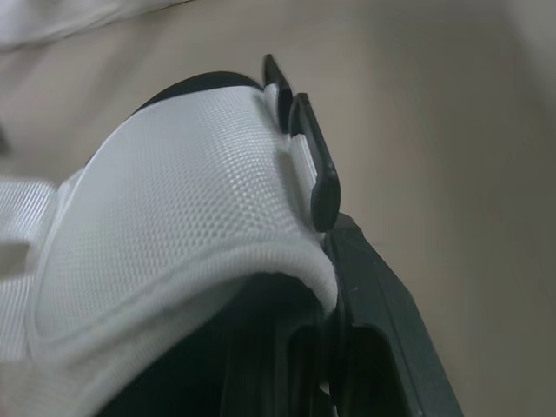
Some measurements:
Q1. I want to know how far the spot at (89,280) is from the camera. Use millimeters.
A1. Along the camera's viewing axis, the spot at (89,280) is 65 mm out.

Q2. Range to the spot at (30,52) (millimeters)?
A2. Measured from the camera, the spot at (30,52) is 280 mm away.

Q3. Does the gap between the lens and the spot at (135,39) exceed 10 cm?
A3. yes

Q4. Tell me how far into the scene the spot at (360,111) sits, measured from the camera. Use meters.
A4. The camera is separated from the spot at (360,111) by 0.177 m.

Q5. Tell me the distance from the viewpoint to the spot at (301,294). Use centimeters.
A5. The camera is separated from the spot at (301,294) by 6.1 cm.

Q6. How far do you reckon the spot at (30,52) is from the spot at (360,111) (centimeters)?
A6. The Euclidean distance from the spot at (30,52) to the spot at (360,111) measures 27.7 cm.

